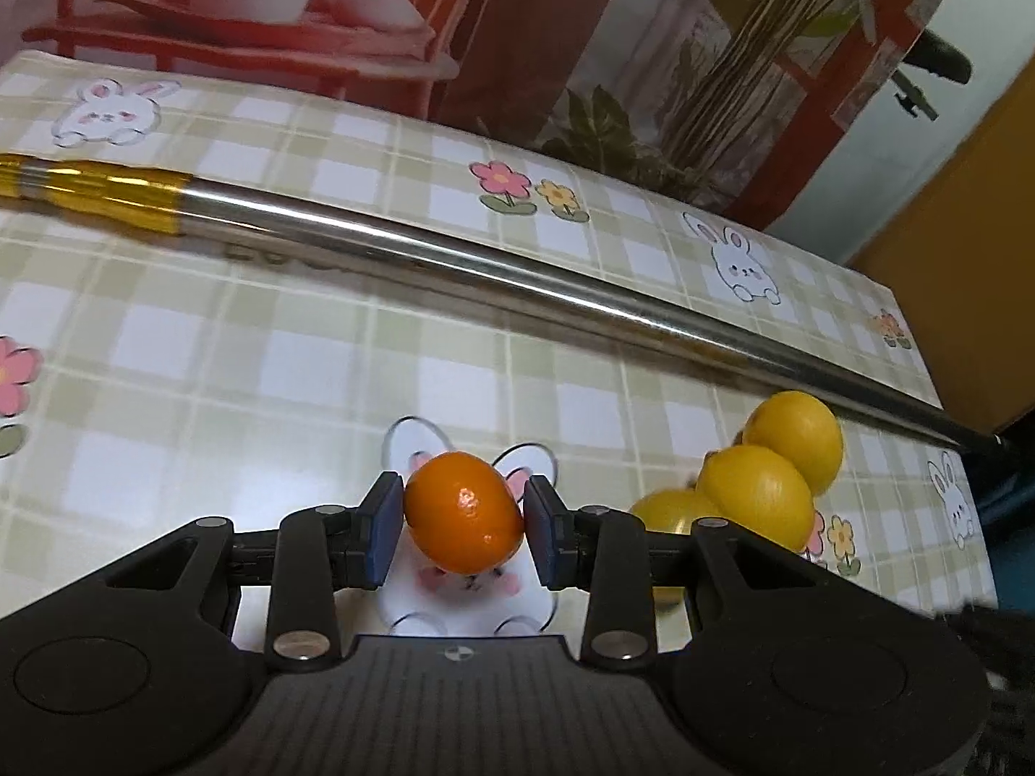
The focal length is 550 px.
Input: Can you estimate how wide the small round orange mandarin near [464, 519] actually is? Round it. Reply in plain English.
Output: Maybe 3 cm.
